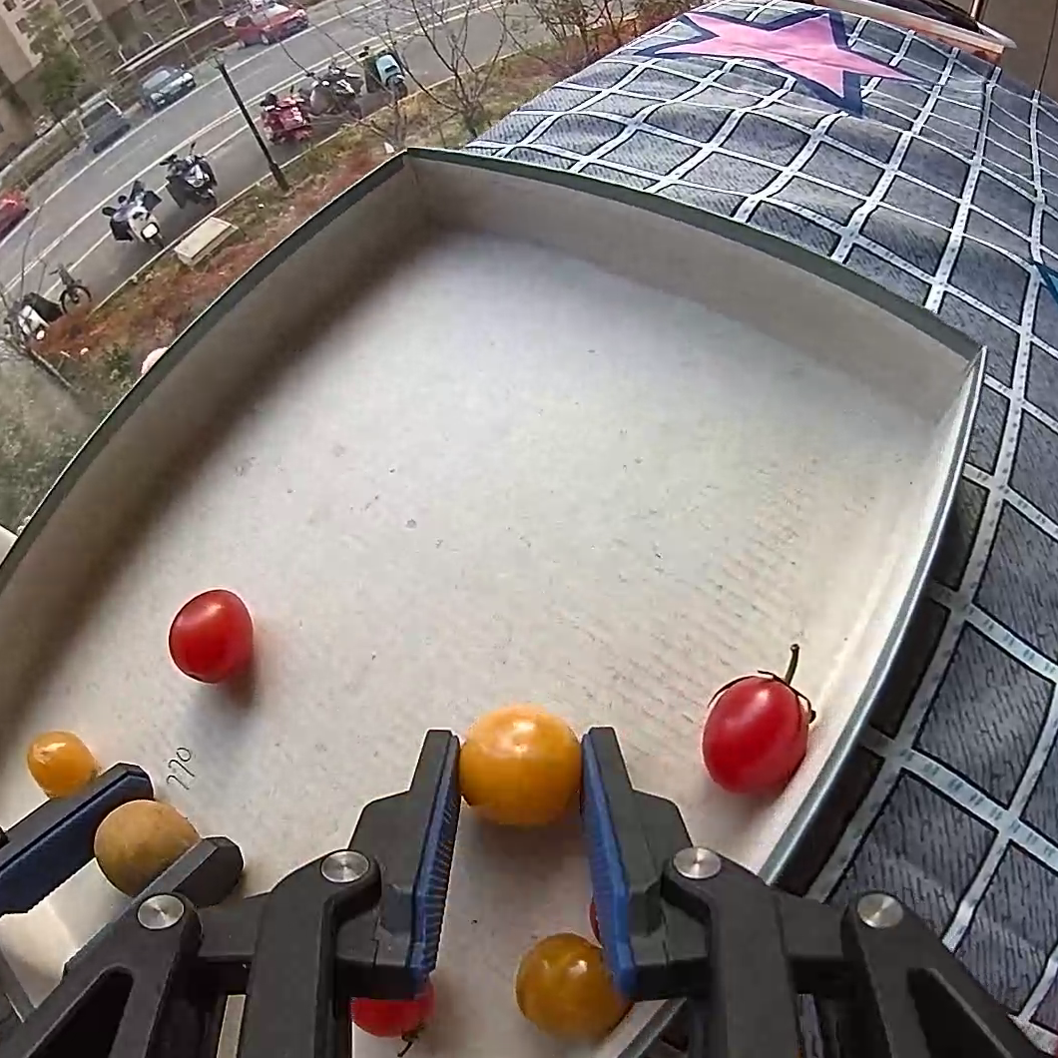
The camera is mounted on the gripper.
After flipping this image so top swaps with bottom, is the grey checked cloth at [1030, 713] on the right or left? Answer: right
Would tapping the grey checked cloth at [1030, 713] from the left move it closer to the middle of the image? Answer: no
